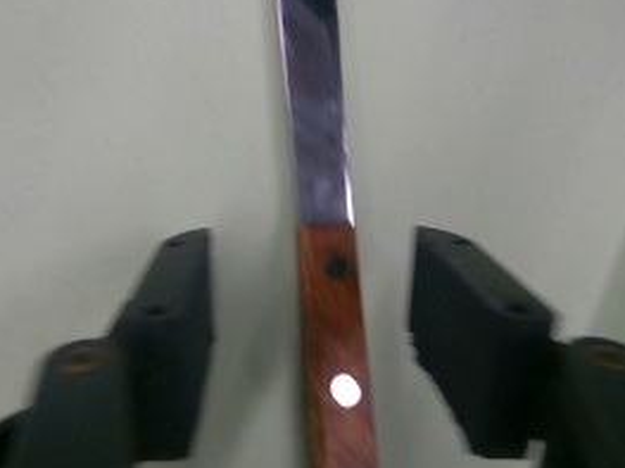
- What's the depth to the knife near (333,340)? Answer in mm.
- Its depth is about 104 mm.
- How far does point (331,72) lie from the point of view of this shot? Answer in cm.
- 13.4 cm, roughly.
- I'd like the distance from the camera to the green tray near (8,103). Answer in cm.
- Roughly 11.4 cm from the viewpoint.
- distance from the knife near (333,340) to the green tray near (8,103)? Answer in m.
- Best guess: 0.092 m.
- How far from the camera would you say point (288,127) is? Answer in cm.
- Point (288,127) sits about 13.2 cm away.
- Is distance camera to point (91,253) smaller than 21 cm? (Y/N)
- Y
